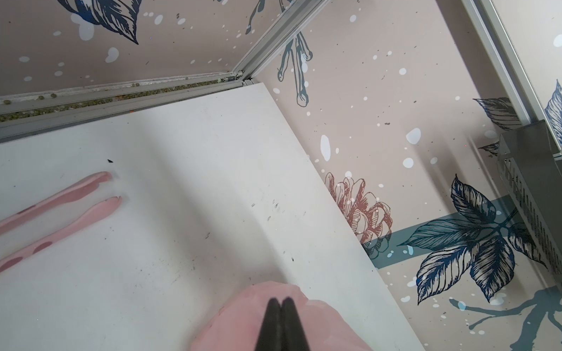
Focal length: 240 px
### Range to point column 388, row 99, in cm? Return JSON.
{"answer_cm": 53.0}

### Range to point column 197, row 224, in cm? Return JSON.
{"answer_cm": 32.9}

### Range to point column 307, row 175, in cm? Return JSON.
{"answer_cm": 60.3}

